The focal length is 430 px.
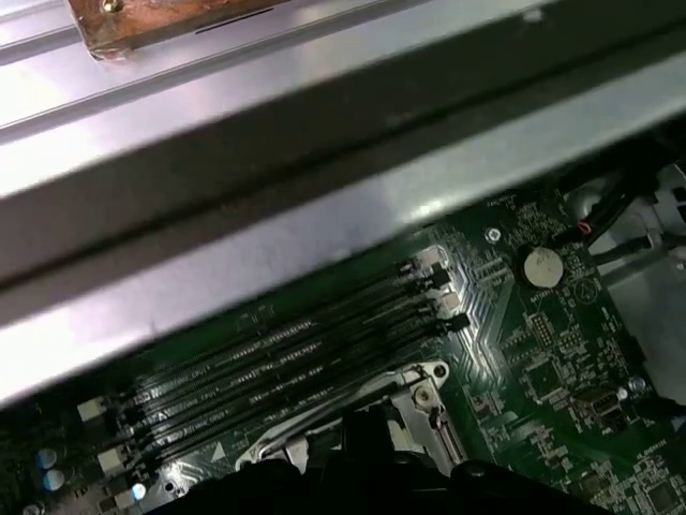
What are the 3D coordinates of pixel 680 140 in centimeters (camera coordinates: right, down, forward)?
(17.1, -6.2, 21.2)

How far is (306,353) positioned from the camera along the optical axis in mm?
187

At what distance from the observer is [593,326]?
0.207 m

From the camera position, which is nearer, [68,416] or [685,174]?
[68,416]

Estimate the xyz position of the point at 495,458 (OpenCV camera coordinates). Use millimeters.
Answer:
(71, 90, 193)

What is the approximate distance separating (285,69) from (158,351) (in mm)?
157

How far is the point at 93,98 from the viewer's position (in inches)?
8.40

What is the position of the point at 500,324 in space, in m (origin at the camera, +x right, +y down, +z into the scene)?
(0.075, 0.030, 0.201)

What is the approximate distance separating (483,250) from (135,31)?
8.03 inches

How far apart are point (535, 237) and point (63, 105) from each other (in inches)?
9.61

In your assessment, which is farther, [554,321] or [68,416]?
[554,321]

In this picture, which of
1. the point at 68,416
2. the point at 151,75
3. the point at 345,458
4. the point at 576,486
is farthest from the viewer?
the point at 151,75

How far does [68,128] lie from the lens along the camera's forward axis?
0.210 m

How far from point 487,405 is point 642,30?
0.175 m

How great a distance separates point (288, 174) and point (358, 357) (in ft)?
0.506

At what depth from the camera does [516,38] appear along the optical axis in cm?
4.9

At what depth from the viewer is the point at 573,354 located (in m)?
0.204

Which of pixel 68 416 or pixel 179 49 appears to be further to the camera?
pixel 179 49

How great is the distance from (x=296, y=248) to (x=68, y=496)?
0.192 meters

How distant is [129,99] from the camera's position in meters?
0.215

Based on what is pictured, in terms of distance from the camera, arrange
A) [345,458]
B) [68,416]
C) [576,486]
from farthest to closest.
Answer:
1. [576,486]
2. [68,416]
3. [345,458]

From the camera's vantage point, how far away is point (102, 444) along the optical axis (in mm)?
160

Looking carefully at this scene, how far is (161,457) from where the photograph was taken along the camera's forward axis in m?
0.175
